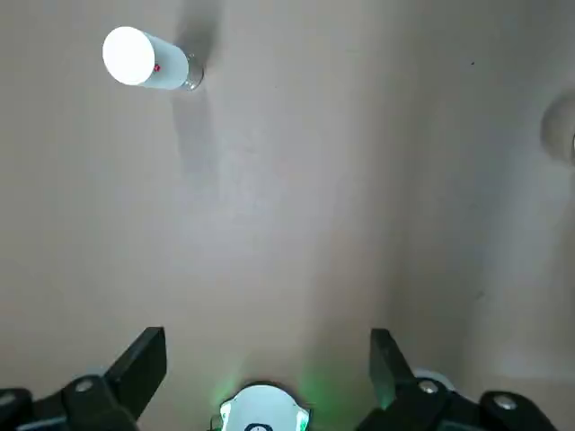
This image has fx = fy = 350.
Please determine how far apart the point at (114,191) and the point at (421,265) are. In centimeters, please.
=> 56.2 cm
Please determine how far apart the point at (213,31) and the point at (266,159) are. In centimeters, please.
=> 20.8 cm
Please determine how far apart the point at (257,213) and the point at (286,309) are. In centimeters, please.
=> 19.8 cm
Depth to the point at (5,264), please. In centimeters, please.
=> 66.9 cm
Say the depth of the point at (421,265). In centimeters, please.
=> 62.4 cm
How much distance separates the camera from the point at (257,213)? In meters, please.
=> 0.611 m
